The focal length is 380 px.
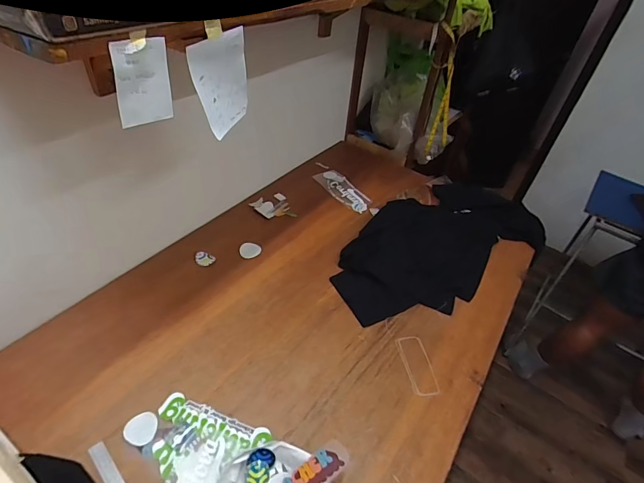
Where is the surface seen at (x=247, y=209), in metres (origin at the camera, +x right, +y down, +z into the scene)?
(-0.250, -0.109, 1.280)

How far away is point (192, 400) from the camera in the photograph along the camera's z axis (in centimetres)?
79.7

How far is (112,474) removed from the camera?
0.680m

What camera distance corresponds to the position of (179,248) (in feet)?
3.702

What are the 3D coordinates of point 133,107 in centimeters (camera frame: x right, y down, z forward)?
(-25.0, -17.8, 50.3)

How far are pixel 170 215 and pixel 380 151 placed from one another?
917mm

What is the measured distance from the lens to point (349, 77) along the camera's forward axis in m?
1.560

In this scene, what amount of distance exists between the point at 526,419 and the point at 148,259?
1.690 meters

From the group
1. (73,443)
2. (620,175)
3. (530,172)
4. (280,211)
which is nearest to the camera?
(73,443)

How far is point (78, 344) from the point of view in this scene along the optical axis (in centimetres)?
87.2

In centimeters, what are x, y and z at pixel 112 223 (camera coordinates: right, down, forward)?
(-56.1, -4.8, 101.9)

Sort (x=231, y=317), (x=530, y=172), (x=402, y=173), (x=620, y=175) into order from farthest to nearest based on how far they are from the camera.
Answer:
(x=530, y=172)
(x=620, y=175)
(x=402, y=173)
(x=231, y=317)

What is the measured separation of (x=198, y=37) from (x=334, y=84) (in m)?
1.114

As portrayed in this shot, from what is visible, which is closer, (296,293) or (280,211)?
(296,293)

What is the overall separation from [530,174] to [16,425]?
2.642 meters

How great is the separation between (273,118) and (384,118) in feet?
1.538

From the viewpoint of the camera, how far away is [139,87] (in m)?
0.501

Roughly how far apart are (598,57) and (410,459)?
2133 millimetres

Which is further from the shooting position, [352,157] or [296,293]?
[352,157]

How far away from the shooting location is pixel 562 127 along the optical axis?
2.148m

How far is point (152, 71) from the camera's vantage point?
50.5cm

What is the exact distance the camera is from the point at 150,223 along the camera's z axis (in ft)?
3.589

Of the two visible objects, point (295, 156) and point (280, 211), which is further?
point (295, 156)
